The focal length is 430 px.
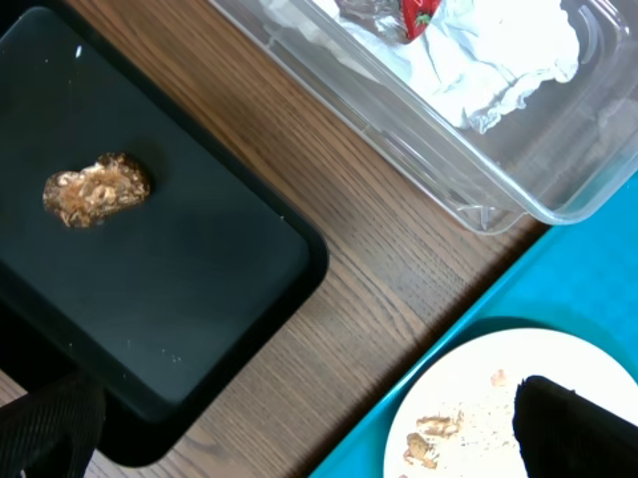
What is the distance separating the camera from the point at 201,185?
294 millimetres

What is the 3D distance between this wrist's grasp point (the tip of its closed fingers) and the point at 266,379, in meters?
0.219

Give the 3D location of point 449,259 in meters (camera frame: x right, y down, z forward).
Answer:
(0.092, 0.015, 0.306)

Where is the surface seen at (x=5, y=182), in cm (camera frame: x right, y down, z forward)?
(-21.2, -3.8, 28.6)

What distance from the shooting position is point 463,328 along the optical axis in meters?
0.301

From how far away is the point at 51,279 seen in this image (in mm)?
290

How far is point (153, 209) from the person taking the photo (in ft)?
0.959

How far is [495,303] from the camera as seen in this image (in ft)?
1.004

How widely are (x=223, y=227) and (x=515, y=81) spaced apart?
0.711ft

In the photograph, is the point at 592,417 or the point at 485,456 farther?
the point at 485,456

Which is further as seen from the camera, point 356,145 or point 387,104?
point 356,145

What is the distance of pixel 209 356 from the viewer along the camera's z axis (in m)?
0.297

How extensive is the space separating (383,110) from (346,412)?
206mm

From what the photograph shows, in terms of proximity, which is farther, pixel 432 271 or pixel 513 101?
pixel 432 271

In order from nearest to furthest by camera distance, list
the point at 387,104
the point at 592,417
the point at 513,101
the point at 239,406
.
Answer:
the point at 592,417 < the point at 387,104 < the point at 513,101 < the point at 239,406

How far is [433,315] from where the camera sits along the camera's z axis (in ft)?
1.006

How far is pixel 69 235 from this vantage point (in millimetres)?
290

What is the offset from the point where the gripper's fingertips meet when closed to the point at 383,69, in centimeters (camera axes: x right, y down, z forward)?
(3.1, -10.9, 9.7)

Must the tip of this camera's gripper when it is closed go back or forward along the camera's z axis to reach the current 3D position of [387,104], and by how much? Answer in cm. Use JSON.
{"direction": "forward", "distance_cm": 13.6}

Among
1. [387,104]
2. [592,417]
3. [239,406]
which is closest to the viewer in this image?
[592,417]

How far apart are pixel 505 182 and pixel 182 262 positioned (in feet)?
0.680

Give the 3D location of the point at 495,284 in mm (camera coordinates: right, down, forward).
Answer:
(119, 31, 292)

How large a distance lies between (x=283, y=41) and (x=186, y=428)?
0.262 m

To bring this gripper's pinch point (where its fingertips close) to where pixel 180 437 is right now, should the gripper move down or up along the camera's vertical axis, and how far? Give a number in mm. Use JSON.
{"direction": "down", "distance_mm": 94}

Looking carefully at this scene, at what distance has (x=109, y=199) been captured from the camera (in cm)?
27.1

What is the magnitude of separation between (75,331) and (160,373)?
0.214 feet

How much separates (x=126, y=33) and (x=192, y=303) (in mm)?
189
